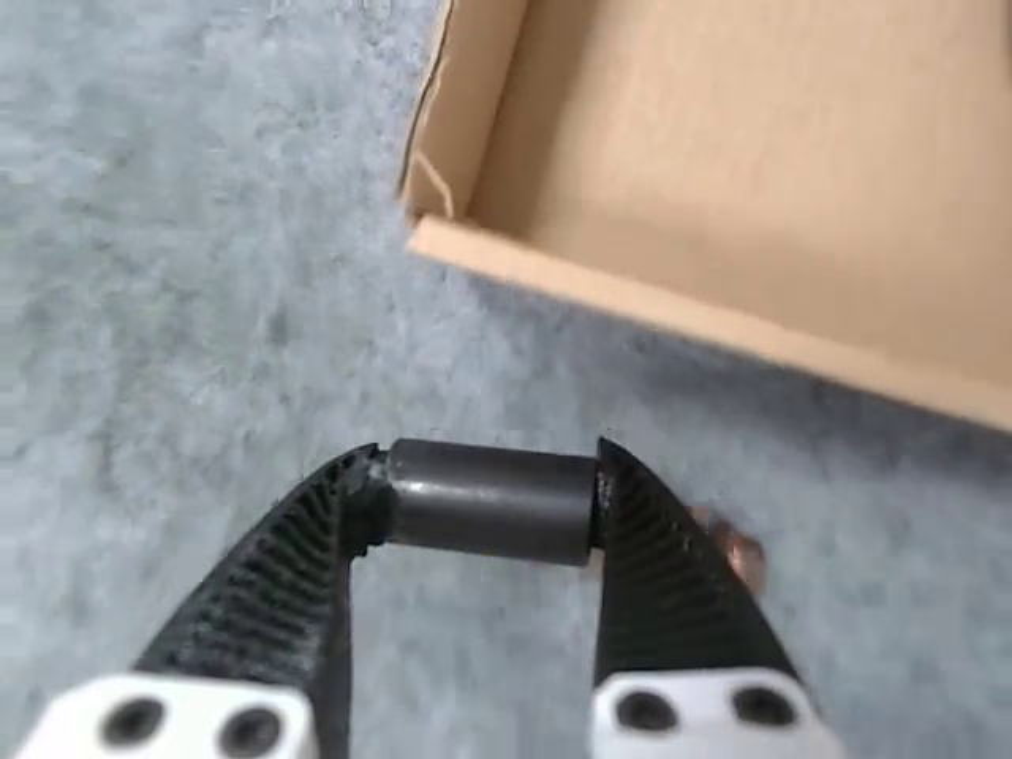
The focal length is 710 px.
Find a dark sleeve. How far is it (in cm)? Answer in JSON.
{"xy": [483, 503], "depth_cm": 11.3}
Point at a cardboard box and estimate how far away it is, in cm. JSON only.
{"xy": [759, 176], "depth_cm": 14.1}
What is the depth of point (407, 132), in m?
0.146
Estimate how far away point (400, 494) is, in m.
0.114
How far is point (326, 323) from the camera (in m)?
0.152
